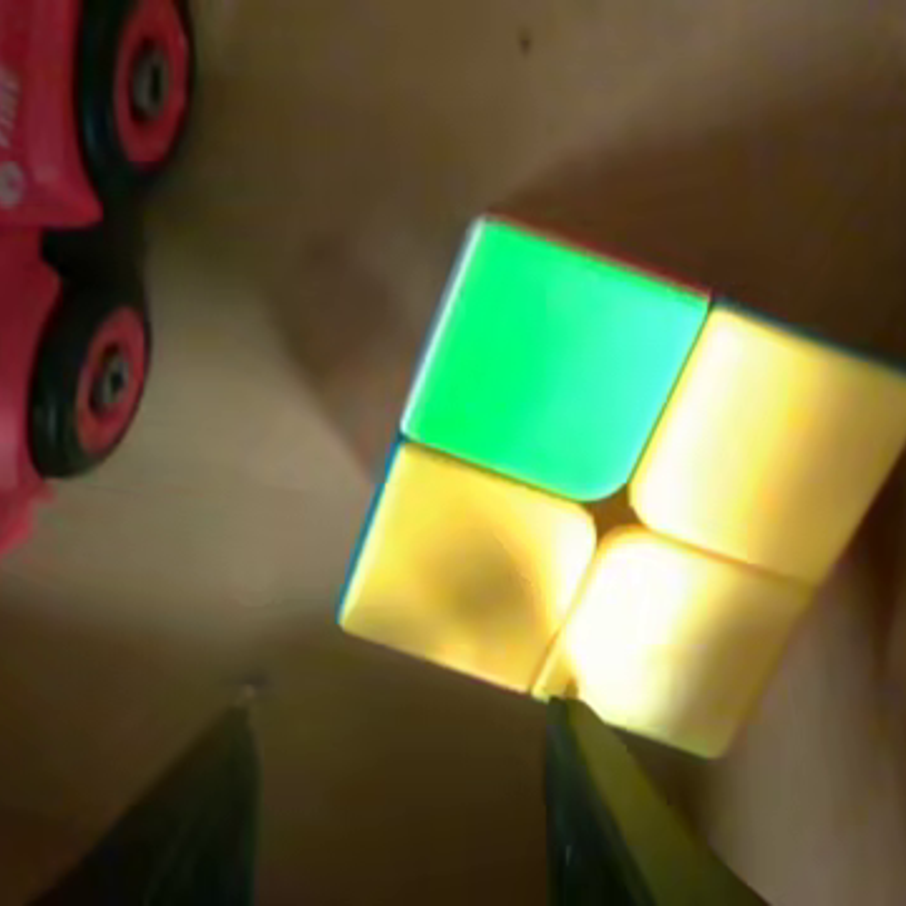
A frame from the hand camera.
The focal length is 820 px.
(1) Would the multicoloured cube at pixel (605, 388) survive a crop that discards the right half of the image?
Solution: no
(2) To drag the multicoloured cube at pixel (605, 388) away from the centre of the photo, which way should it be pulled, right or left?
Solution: right
